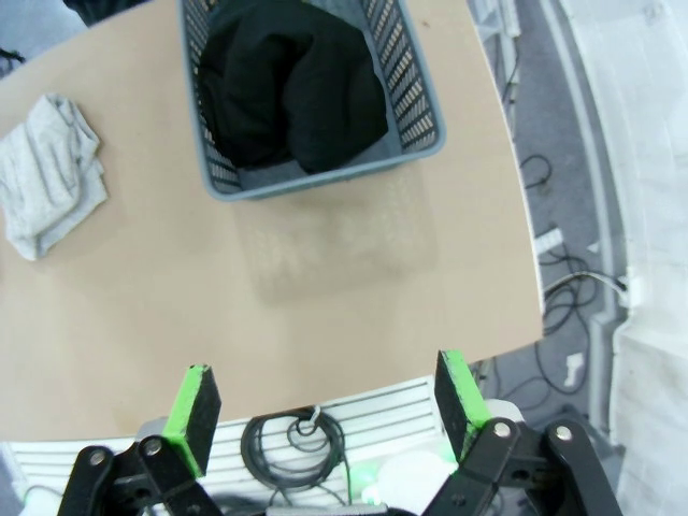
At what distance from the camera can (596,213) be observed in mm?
1397

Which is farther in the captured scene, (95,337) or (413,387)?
(413,387)

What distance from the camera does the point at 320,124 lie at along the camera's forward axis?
32.1cm

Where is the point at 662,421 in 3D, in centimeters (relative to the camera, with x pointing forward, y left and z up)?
(109.6, -127.6, -61.3)

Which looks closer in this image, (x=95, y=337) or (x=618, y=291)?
(x=95, y=337)

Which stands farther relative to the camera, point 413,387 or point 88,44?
point 413,387

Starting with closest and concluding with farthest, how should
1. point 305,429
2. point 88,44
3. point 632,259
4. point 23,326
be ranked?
point 88,44
point 23,326
point 305,429
point 632,259

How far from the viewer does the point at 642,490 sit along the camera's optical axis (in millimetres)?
1178

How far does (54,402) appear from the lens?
1.488 ft

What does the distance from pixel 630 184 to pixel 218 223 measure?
155.0cm

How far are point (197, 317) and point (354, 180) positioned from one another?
10.00 inches

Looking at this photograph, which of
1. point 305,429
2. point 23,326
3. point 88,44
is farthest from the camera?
point 305,429

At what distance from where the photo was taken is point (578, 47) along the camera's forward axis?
50.46 inches

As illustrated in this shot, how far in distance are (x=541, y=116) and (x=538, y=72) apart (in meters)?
0.198

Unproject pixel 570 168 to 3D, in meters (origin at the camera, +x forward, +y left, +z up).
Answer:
(1.374, -0.921, 0.408)

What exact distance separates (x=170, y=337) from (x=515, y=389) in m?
1.408

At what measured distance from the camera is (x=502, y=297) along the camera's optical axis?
1.586ft

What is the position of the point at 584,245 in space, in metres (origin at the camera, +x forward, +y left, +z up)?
(1.407, -0.992, 0.095)

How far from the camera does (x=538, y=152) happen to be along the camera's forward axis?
1361 mm

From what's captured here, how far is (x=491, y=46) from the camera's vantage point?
1.311m

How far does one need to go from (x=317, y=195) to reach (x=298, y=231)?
4.9 cm

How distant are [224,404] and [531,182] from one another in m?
1.357

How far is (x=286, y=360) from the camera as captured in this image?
0.471m
